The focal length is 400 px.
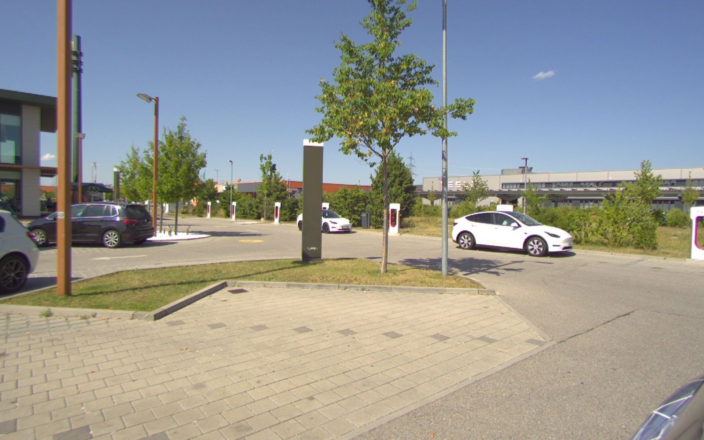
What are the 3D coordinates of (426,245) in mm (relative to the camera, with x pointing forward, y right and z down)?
(17742, 3251, 1073)

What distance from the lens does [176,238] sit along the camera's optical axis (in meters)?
16.9

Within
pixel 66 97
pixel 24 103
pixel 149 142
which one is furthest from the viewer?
pixel 24 103

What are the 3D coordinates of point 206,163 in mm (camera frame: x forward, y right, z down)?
(18938, -6937, -2578)

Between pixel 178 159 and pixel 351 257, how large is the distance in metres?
10.9

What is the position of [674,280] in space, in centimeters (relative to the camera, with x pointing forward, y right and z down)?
(949, 744, 134)

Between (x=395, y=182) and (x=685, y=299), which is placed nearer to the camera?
(x=685, y=299)

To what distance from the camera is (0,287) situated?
642 centimetres

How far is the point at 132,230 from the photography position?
45.1 ft

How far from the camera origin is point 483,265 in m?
11.0

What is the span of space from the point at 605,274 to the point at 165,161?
1829 cm

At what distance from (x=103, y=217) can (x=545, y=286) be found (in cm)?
1363

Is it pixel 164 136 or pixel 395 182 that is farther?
pixel 395 182

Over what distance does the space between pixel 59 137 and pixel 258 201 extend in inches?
1470

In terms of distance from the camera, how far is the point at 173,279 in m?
7.65

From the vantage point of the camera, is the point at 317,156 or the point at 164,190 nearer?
the point at 317,156

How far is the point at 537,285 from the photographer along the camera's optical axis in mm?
8192

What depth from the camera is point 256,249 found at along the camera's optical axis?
538 inches

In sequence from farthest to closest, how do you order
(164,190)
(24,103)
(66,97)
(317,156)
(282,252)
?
(24,103)
(164,190)
(282,252)
(317,156)
(66,97)

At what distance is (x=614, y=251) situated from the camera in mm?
15507

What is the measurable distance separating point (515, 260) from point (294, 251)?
7031 mm

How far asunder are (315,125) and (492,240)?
10343 millimetres

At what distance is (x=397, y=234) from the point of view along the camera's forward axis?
23.7 metres
